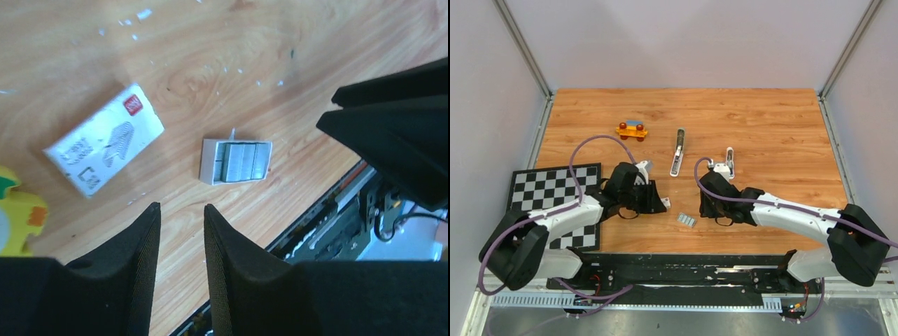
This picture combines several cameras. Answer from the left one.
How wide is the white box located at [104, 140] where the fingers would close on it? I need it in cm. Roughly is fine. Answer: 3 cm.
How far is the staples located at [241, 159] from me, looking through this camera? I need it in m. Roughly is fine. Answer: 0.21 m.
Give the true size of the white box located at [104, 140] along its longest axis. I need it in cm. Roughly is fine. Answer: 5 cm.
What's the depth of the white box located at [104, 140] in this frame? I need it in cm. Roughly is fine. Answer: 14 cm.
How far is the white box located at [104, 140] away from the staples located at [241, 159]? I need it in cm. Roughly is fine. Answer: 10 cm.
